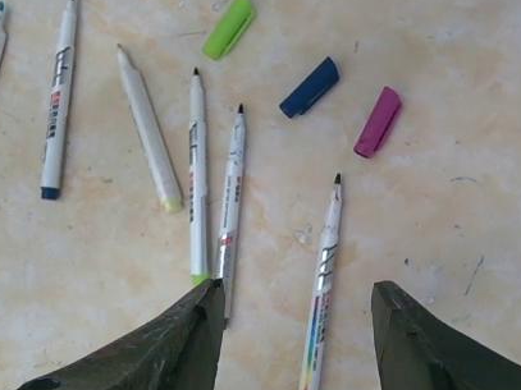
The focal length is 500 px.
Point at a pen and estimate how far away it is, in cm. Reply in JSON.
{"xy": [321, 293], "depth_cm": 28.6}
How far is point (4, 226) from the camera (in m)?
0.318
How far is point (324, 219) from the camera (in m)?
0.298
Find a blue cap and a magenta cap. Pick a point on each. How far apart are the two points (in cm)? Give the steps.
Blue cap: at (325, 77), depth ≈ 29.5 cm
Magenta cap: at (387, 108), depth ≈ 29.0 cm
Gap across the image ≈ 4.0 cm
Depth gap = 29.5 - 29.0 = 0.5 cm
Total distance = sqrt(gap across the image^2 + depth gap^2) = sqrt(4.0^2 + 0.5^2) = 4.0 cm
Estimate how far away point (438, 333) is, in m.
0.102
